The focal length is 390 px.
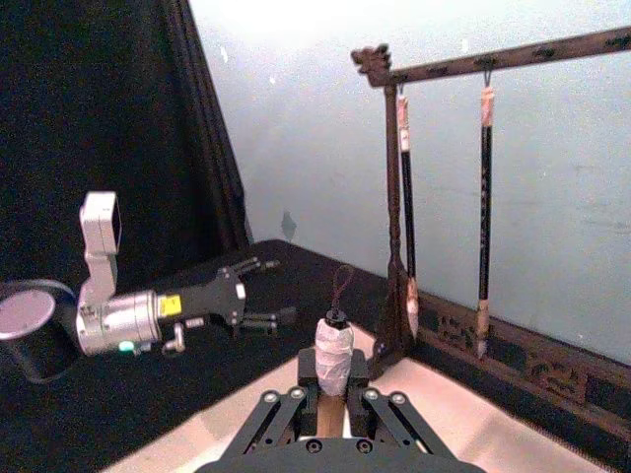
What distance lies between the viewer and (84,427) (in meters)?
0.471

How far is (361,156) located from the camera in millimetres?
663

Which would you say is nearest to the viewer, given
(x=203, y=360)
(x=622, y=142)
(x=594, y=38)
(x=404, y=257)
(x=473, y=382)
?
(x=594, y=38)

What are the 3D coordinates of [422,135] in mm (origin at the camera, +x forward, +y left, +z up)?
(551, -155, 144)

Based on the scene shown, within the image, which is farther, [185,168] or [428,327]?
[185,168]

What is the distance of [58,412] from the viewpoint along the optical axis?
50.4 centimetres

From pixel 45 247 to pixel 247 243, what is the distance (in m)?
0.482

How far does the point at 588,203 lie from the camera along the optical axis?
41.4cm

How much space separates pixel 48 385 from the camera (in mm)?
562

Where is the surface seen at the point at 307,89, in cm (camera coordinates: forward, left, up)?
(71.2, 1.1, 27.2)

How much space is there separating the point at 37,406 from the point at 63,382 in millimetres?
45

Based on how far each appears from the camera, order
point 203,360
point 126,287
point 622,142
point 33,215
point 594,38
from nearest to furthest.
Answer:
1. point 594,38
2. point 622,142
3. point 203,360
4. point 33,215
5. point 126,287

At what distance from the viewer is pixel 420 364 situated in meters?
0.478

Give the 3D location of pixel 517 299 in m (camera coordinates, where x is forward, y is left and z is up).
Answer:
(0.520, -0.274, -0.084)

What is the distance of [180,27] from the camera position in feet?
3.010

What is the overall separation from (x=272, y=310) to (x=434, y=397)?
0.314m

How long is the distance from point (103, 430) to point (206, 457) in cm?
15.5

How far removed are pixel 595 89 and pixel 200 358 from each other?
0.578 metres

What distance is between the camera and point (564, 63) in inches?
15.30

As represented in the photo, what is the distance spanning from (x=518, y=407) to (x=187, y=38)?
98.9cm

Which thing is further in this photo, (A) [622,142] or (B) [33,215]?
(B) [33,215]

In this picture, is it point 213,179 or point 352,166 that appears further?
point 213,179

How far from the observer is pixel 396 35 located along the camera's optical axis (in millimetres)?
528
